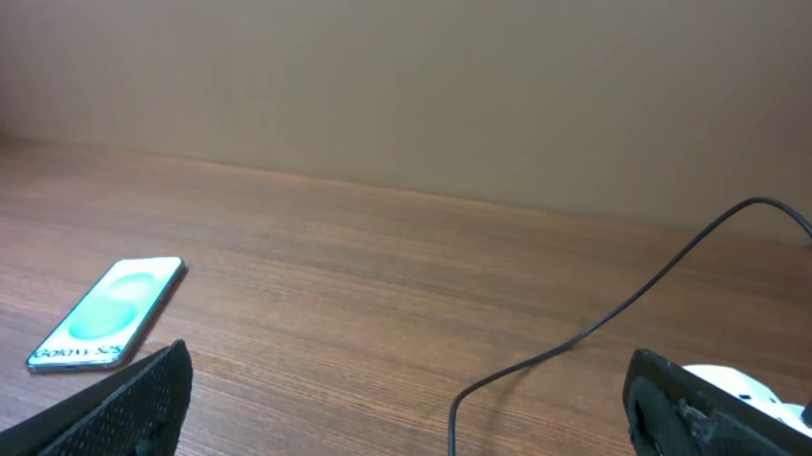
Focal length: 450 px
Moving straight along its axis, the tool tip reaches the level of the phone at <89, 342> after 0.199 metres.
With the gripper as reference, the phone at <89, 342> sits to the left.
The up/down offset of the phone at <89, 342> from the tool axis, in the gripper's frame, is 0.172 metres down.
